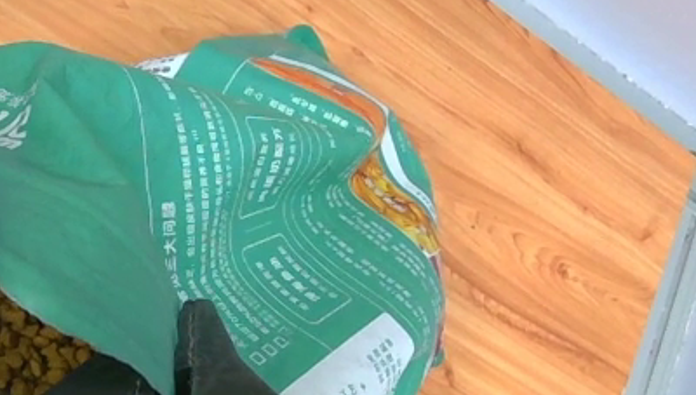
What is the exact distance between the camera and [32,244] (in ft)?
0.323

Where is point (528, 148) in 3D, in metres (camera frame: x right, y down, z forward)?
(0.128, -0.035, 0.583)

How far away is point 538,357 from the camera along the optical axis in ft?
1.821

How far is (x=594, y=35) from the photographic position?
2.084ft

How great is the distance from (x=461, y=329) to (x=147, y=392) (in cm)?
45.1

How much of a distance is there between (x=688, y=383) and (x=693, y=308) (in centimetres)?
6.4

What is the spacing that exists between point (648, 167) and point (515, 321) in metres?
0.182

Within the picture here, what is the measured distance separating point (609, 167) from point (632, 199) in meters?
0.031

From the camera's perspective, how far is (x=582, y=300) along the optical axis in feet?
1.914

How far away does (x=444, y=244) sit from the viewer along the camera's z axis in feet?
1.751

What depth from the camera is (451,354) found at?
520mm

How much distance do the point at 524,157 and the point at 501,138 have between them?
0.92 inches

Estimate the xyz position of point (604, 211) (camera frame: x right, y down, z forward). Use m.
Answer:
(0.189, 0.011, 0.608)

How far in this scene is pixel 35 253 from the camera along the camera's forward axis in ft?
0.320

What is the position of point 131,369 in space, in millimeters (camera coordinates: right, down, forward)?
(-29, 23, 97)

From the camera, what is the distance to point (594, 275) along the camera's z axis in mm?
592

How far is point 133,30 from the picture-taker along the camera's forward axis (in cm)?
45.0
